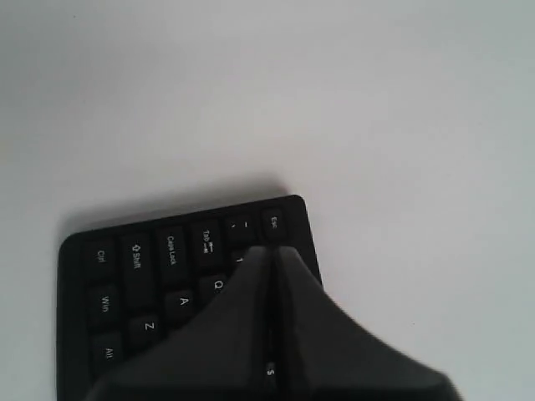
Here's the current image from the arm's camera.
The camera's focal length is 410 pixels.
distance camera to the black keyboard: 219 mm
